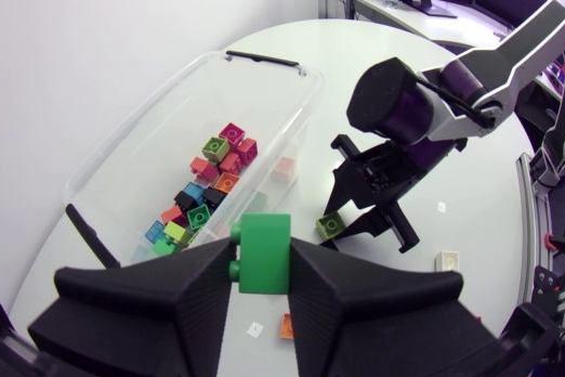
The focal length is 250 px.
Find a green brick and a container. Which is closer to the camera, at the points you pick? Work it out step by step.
Green brick: at (263, 255), depth: about 9.6 cm
Container: at (160, 119), depth: about 29.6 cm
Comparison: 9.6 < 29.6
Closer: green brick
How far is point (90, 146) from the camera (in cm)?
44.7
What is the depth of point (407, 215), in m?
0.32
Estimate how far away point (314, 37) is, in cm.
67.6
